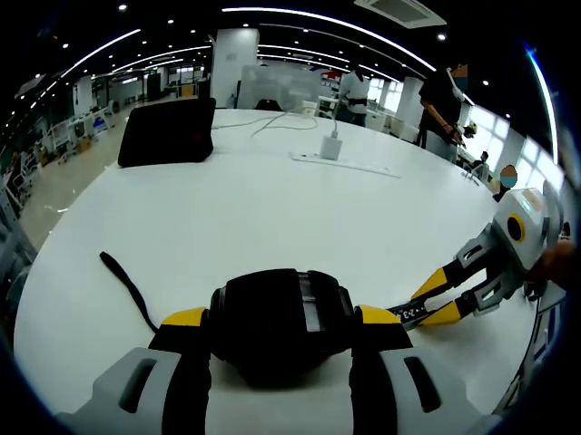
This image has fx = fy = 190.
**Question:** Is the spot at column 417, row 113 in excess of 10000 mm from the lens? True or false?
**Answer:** false

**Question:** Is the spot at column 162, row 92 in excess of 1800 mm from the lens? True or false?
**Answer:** true

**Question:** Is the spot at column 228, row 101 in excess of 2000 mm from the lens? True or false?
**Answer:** true

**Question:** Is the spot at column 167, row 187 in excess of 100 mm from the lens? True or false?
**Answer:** true

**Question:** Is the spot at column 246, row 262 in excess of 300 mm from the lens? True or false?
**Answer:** false

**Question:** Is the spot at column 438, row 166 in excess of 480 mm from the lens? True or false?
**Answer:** true

